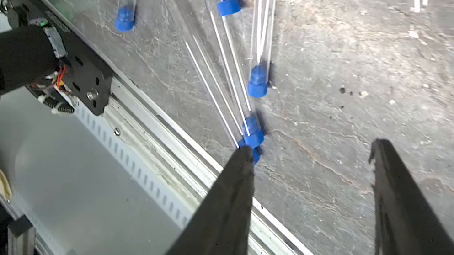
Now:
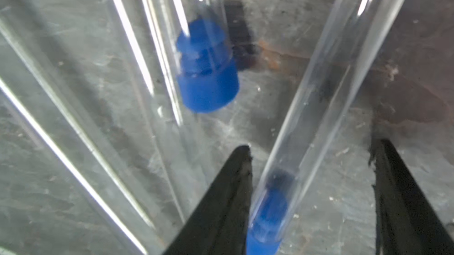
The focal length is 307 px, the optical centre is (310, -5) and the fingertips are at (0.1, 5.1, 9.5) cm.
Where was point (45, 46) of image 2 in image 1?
[187, 7]
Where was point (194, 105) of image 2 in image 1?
[222, 14]
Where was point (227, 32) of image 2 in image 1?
out of view
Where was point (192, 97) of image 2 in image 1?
[222, 11]
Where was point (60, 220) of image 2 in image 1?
[190, 97]
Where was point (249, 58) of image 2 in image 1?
[245, 1]
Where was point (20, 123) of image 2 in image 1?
[180, 42]
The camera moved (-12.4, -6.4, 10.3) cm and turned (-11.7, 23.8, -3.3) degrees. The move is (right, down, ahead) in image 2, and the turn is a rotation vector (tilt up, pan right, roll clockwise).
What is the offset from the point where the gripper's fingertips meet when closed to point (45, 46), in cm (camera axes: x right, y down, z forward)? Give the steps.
Match in image 1: (187, 7)
Lens distortion: small
Corrected for the turn = (187, 7) rotated by (11.7, -23.8, 3.3) degrees = (-8, -78)
Parallax in y = -78 - 46 = -124 px
Pixels from centre = -78 - (-5) = -73 px
Depth = (focal length * move down - pixels from centre * move ahead) / parallax = (307 * (-6.4) - (-73) * 10.3) / (-124) = (-1964.8 - (-751.9)) / (-124) = -1212.9 / (-124) = 9.8 cm
Right of the camera = (x - centre x) * depth / focal length = (45 - 310) * 9.8 / 307 = -8.5 cm
Down from the camera = (y - centre y) * depth / focal length = (46 - (-5)) * 9.8 / 307 = 1.6 cm
From the fingertips = (right, down, depth) - fingertips = (-8.5, 1.6, 9.8) - (0.1, 5.1, 9.5) = (-8.6, -3.5, 0.3) cm
Between the fingers? no
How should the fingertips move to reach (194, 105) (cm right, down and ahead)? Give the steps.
Match in image 1: (222, 14)
Lens distortion: small
Corrected for the turn = (222, 14) rotated by (11.7, -23.8, 3.3) degrees = (52, -64)
Parallax in y = -64 - 105 = -169 px
Pixels from centre = -64 - (-5) = -59 px
Depth = (focal length * move down - pixels from centre * move ahead) / parallax = (307 * (-6.4) - (-59) * 10.3) / (-169) = (-1964.8 - (-607.7)) / (-169) = -1357.1 / (-169) = 8.0 cm
Right of the camera ≈ -3.0 cm
Down from the camera ≈ 2.7 cm
From the fingertips = (right, down, depth) - fingertips = (-3.0, 2.7, 8.0) - (0.1, 5.1, 9.5) = (-3.1, -2.4, -1.5) cm
Between the fingers? no
